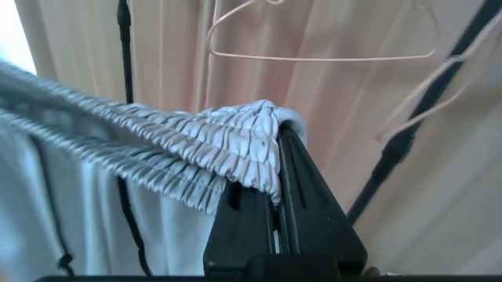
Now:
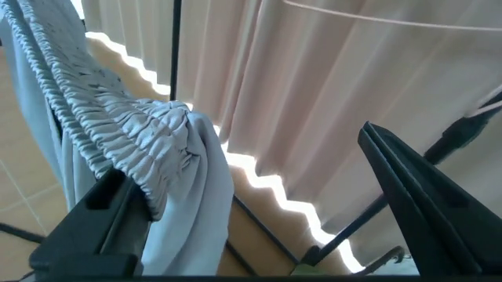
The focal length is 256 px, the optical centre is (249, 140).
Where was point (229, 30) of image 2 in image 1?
[183, 81]
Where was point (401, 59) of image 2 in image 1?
[341, 90]
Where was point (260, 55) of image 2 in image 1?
[216, 101]
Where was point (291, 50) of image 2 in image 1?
[243, 93]
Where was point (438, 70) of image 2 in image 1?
[374, 96]
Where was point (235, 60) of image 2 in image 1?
[193, 108]
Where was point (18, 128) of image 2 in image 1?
out of view
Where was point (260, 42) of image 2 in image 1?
[214, 89]
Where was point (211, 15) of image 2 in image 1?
[164, 69]
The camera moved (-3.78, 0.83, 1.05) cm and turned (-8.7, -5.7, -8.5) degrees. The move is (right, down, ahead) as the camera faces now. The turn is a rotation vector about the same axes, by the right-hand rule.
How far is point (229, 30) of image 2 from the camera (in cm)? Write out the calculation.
Same point in image 1: (183, 81)
Lens distortion: small
With the camera's turn undone = (183, 81) rotated by (8.7, 5.7, 8.5) degrees = (219, 32)
Disparity in x = 219 - 229 = -10 px
Pixels from centre = 219 - 249 = -30 px
Depth = (focal length * move right - pixels from centre * move ahead) / disparity = (256 * (-3.78) - (-30) * 1.05) / (-10) = (-967.68 - (-31.5)) / (-10) = -936.18 / (-10) = 93.6 cm
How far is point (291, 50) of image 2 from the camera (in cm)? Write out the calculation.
Same point in image 1: (243, 93)
Lens distortion: small
With the camera's turn undone = (243, 93) rotated by (8.7, 5.7, 8.5) degrees = (279, 53)
Disparity in x = 279 - 291 = -12 px
Pixels from centre = 279 - 249 = 30 px
Depth = (focal length * move right - pixels from centre * move ahead) / disparity = (256 * (-3.78) - 30 * 1.05) / (-12) = (-967.68 - 31.5) / (-12) = -999.18 / (-12) = 83.3 cm
